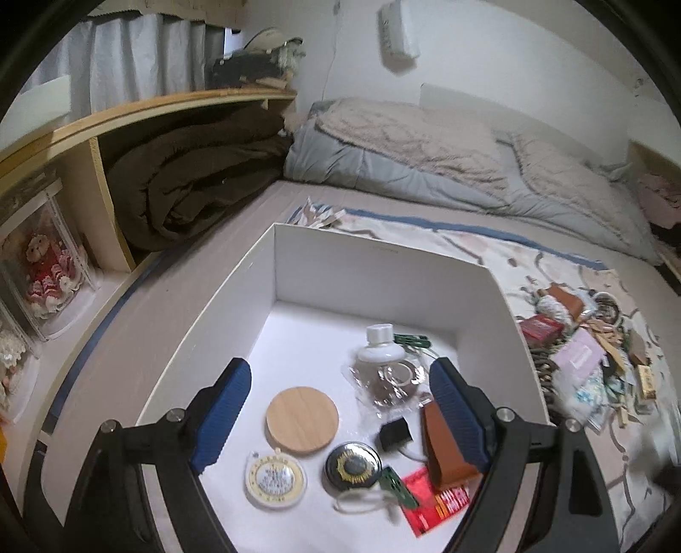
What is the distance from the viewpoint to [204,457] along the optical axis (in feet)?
0.203

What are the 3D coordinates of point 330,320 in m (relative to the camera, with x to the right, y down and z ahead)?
(-0.009, 0.037, 0.343)

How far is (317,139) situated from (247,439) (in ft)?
2.528

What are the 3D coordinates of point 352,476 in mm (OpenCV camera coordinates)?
(12, 155, 181)

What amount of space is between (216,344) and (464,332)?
0.957 feet

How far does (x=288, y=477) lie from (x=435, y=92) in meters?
1.342

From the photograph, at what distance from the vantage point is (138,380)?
247mm

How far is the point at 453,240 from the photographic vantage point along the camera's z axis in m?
0.511

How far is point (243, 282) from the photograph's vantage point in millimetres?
237

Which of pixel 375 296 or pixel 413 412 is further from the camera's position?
pixel 375 296

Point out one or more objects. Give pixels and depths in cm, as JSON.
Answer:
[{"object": "white rectangular cardboard box", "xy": [375, 251], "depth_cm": 29.0}, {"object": "white cap", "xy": [380, 349], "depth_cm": 26.9}, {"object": "round wooden lid", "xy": [302, 419], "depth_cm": 21.9}]

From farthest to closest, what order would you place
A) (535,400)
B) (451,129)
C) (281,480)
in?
(451,129) → (281,480) → (535,400)

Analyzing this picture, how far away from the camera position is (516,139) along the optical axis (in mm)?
823

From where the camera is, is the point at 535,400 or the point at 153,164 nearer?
the point at 535,400

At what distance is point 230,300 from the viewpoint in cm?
21.5

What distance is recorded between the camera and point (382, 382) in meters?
0.258

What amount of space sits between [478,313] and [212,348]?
29.0 cm

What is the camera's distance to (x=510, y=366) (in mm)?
199
